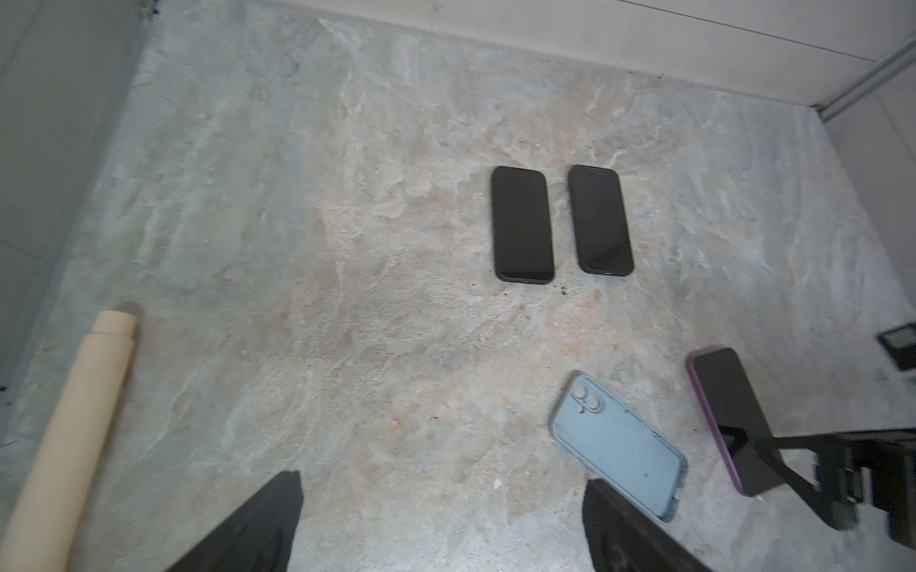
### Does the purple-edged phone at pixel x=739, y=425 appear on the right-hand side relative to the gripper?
Yes

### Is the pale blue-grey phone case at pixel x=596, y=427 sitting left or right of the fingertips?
I'd say right.

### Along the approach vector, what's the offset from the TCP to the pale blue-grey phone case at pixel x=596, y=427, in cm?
Roughly 19.0 centimeters ahead of the tips.

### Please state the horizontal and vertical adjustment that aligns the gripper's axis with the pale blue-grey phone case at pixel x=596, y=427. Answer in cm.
Move the gripper 17.0 centimeters to the right and 17.8 centimeters down.

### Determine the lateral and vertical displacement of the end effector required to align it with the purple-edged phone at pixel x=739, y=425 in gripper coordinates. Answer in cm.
The alignment correction needed for the purple-edged phone at pixel x=739, y=425 in the gripper's own frame is 34.8 centimeters to the right and 19.3 centimeters down.

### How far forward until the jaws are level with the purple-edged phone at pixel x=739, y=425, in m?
0.206 meters from the fingertips.

